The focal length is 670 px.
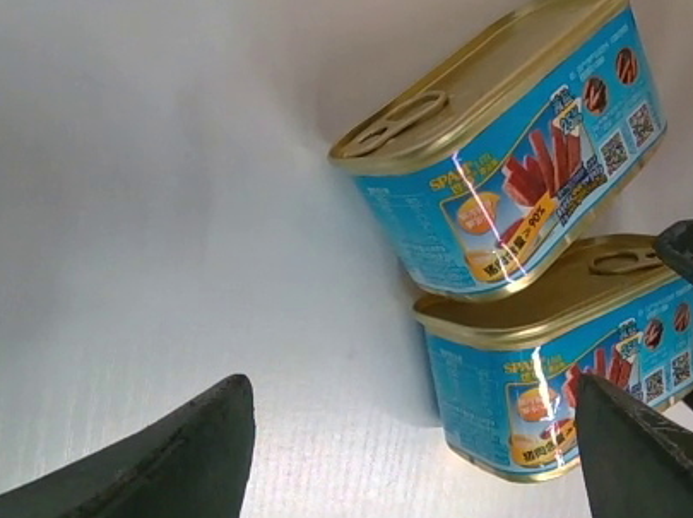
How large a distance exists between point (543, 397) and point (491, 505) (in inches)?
3.18

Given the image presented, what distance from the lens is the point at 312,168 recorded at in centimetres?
20.2

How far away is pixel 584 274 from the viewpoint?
208mm

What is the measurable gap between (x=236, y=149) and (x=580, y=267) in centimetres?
11.4

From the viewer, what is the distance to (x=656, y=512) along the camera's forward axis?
0.093m

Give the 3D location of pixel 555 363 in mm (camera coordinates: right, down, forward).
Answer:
(59, 29, 182)

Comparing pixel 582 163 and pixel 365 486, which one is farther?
pixel 365 486

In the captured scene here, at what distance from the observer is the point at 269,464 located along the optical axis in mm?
200

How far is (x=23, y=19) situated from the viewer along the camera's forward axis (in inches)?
6.57

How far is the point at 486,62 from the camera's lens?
203 millimetres

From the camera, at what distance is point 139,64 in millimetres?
179

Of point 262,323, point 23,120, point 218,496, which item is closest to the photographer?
point 218,496

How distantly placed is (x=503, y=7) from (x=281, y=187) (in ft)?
0.342

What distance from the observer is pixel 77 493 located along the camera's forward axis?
3.42 inches

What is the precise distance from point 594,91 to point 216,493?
0.468ft

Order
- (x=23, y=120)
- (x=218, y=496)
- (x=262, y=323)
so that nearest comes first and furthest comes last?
(x=218, y=496) → (x=23, y=120) → (x=262, y=323)

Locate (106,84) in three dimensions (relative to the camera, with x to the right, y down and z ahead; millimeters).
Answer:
(-59, -43, 176)

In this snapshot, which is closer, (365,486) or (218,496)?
(218,496)

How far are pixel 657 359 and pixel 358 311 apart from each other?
0.323 feet

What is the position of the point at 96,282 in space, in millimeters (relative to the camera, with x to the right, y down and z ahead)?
(-63, 6, 176)

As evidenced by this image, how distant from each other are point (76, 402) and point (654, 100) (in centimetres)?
18.5

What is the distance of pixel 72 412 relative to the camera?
17.5 centimetres

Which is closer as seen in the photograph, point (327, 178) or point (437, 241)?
point (437, 241)
